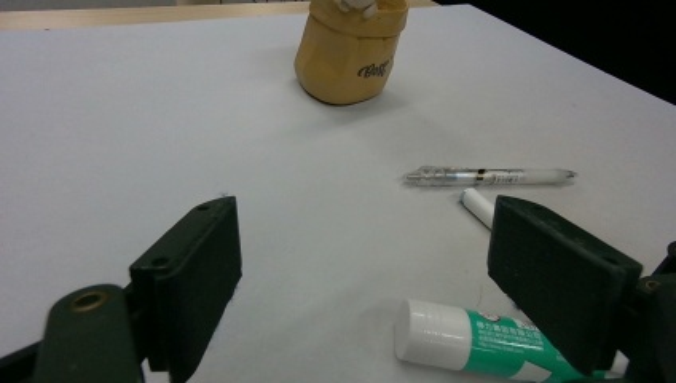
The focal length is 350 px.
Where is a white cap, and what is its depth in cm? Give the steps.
Location: (432, 331)
Edges: (396, 328), (470, 341)
Size in pixels = √((470 − 396)² + (341 − 328)²) = 75 px
True size ≈ 3.1 cm
Depth = focal length × true size ÷ size in pixels = 350 × 3.1 ÷ 75 = 14.5 cm
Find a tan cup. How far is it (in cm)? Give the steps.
Location: (343, 63)
Edges: (303, 34), (393, 59)
Size in pixels = √((393 − 303)² + (59 − 34)²) = 93 px
True size ≈ 7.5 cm
Depth = focal length × true size ÷ size in pixels = 350 × 7.5 ÷ 93 = 28.2 cm
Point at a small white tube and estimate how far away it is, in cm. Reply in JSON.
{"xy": [480, 206], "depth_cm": 22.2}
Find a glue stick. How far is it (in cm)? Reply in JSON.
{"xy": [451, 339], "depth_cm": 14.7}
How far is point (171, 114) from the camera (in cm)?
24.8
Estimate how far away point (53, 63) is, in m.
0.267
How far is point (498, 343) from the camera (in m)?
0.145
